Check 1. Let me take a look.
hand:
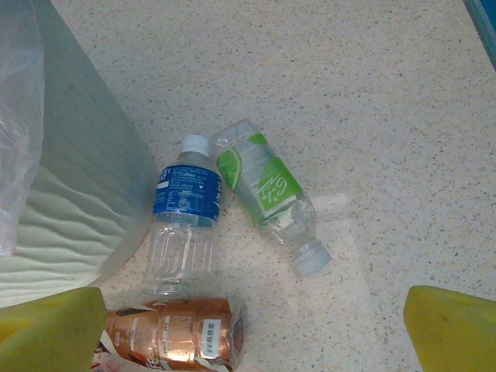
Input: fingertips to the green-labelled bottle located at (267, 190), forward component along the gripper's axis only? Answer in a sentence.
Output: Along the gripper's pointing direction, the green-labelled bottle located at (267, 190) lies ahead of the fingertips by 17.8 cm.
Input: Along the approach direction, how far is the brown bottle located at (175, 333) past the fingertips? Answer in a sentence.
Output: Measured along the approach axis, the fingertips are short of the brown bottle located at (175, 333) by 9.6 cm.
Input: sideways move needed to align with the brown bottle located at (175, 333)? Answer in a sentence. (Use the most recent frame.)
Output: The side offset from the fingertips to the brown bottle located at (175, 333) works out to 6.1 cm left.
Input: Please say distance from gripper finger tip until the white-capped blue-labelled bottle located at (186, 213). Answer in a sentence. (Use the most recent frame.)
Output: From the fingertips, the distance to the white-capped blue-labelled bottle located at (186, 213) comes to 18.9 cm.
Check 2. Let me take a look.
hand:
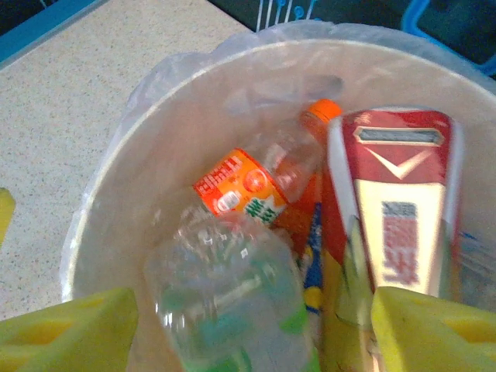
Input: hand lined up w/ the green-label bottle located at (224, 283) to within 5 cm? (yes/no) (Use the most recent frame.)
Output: no
